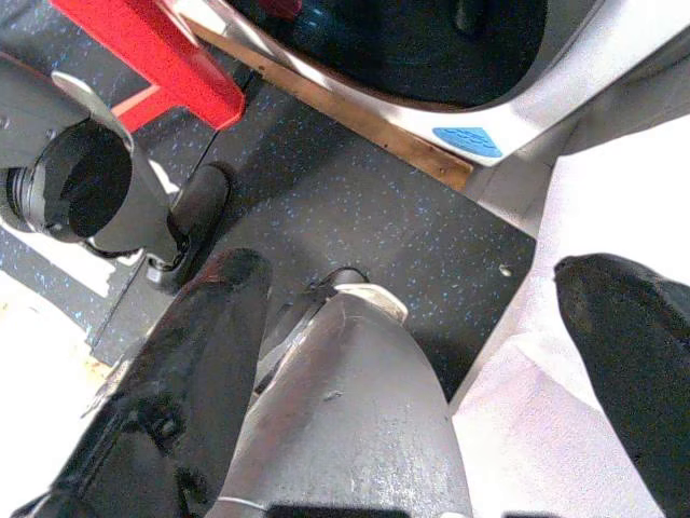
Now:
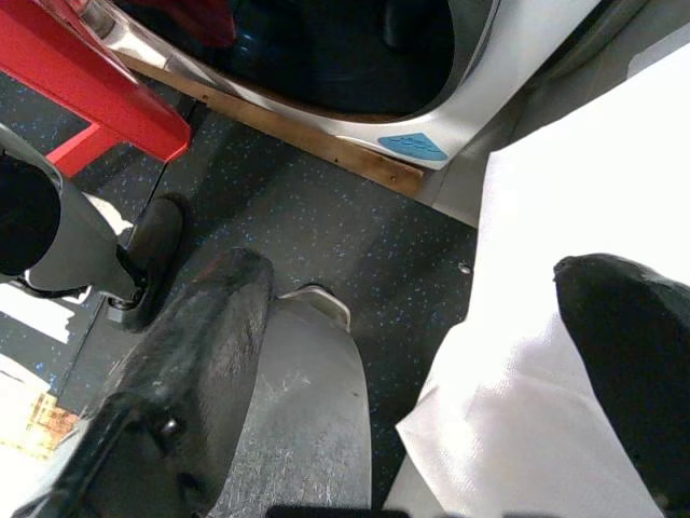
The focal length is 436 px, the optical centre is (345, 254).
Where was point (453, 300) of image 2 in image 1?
[489, 301]
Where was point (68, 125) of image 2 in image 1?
[127, 83]
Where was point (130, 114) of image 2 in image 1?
[190, 79]
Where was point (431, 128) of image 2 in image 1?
[492, 124]
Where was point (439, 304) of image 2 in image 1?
[474, 304]
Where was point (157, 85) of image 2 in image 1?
[217, 51]
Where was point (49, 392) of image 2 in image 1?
[84, 341]
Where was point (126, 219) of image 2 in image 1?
[173, 183]
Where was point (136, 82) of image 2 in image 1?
[198, 46]
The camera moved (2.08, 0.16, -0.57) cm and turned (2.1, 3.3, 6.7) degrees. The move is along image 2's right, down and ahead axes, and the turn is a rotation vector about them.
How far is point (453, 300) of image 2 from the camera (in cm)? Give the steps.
Match in image 1: (489, 301)
Lens distortion: small
Without the rotation = (489, 301) rotated by (-2.1, -3.3, -6.7) degrees = (468, 301)
Shift in x = 468 - 453 = 15 px
Pixels from centre = 468 - 345 = 123 px
Depth = (focal length * move right - pixels from centre * move ahead) / shift = (436 * 2.08 - 123 * (-0.57)) / 15 = (906.88 - (-70.11)) / 15 = 976.99 / 15 = 65.1 cm
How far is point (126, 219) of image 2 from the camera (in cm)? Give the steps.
Match in image 1: (173, 183)
Lens distortion: small
Without the rotation = (173, 183) rotated by (-2.1, -3.3, -6.7) degrees = (138, 220)
Shift in x = 138 - 126 = 12 px
Pixels from centre = 138 - 345 = -207 px
Depth = (focal length * move right - pixels from centre * move ahead) / shift = (436 * 2.08 - (-207) * (-0.57)) / 12 = (906.88 - 117.99) / 12 = 788.89 / 12 = 65.7 cm
